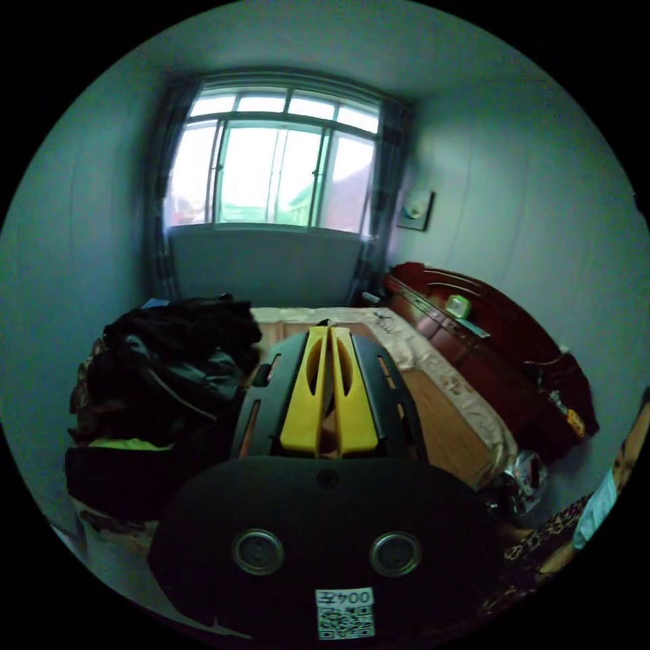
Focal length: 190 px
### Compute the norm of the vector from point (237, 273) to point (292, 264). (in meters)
0.82

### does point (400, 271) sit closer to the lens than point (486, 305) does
no

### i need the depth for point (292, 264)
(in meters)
2.68

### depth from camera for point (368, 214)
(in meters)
2.61

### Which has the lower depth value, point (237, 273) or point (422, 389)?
point (422, 389)

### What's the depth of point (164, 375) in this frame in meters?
0.68

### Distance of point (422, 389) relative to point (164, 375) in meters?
1.65

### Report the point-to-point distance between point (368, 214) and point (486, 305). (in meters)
2.16

